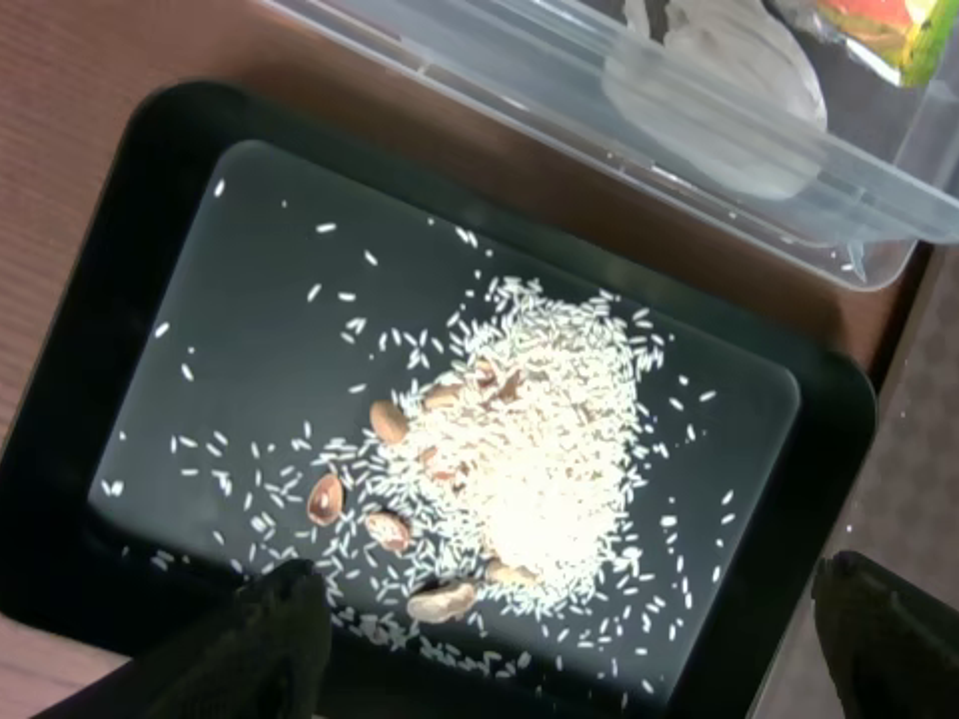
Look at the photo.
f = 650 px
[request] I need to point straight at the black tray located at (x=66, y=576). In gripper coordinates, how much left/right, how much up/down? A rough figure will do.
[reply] 18 cm to the left; 10 cm down
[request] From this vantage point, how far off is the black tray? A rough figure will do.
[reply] 23 cm
